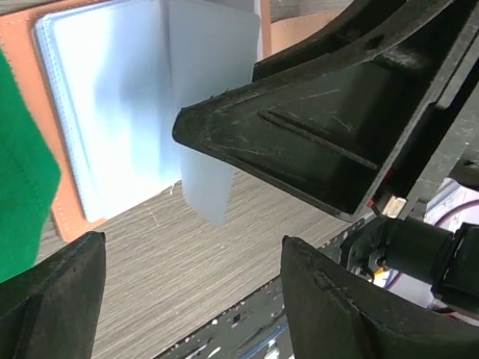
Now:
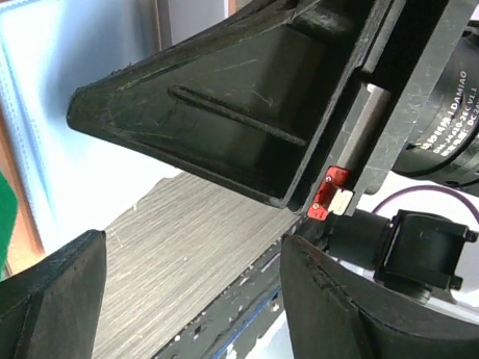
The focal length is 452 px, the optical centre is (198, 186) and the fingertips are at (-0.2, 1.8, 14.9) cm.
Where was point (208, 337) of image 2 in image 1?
[249, 328]
